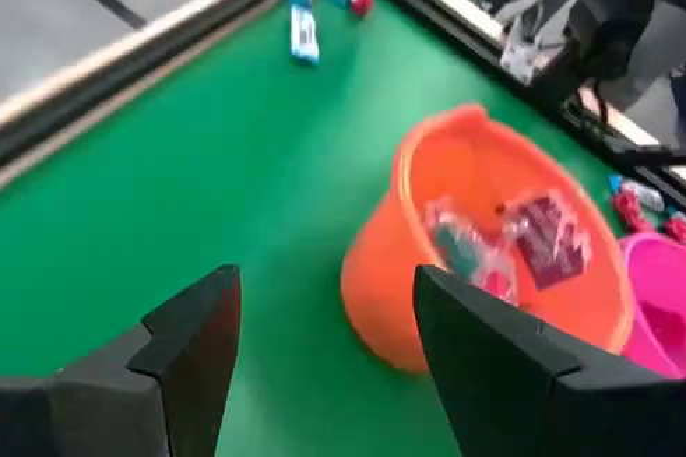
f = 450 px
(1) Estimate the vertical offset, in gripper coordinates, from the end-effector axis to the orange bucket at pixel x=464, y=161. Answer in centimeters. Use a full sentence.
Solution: In the end effector's frame, the vertical correction needed to align with the orange bucket at pixel x=464, y=161 is 2.3cm down.
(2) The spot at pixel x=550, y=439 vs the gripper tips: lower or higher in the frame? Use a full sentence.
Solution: In the frame, the spot at pixel x=550, y=439 appears lower than the gripper tips.
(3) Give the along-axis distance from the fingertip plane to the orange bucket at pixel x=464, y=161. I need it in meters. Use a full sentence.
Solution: Depth-wise, along the approach, the orange bucket at pixel x=464, y=161 lies in front of the fingers by 0.221m.
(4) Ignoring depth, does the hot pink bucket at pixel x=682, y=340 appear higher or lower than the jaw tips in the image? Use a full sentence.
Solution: In the image, the hot pink bucket at pixel x=682, y=340 appears lower than the jaw tips.
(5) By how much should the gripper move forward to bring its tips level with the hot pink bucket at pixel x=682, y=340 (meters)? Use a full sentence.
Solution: Counting only the direction the gripper points, the hot pink bucket at pixel x=682, y=340 is ahead of the jaw tips by 0.219m.
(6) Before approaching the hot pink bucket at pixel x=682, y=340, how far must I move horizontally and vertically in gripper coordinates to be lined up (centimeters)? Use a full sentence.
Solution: The in-plane displacement from the gripper axis to the hot pink bucket at pixel x=682, y=340 amounts to 31.5cm right and 17.5cm down.
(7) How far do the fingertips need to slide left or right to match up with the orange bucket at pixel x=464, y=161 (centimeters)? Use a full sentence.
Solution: The left/right displacement of the orange bucket at pixel x=464, y=161 relative to the tool tip is 11.3cm right.
